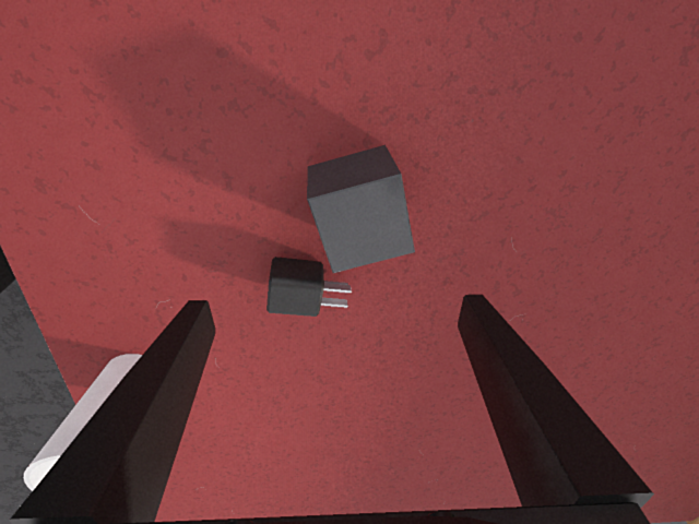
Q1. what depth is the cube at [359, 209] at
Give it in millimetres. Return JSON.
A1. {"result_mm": 181}

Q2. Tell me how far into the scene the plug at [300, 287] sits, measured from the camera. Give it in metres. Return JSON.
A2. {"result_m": 0.226}

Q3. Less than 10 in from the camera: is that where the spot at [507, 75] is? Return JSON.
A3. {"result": true}

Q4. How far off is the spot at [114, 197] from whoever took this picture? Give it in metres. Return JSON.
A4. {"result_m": 0.214}

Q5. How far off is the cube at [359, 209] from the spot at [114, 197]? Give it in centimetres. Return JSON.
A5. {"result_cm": 14.7}

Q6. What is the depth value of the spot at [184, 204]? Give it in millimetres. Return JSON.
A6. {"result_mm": 220}

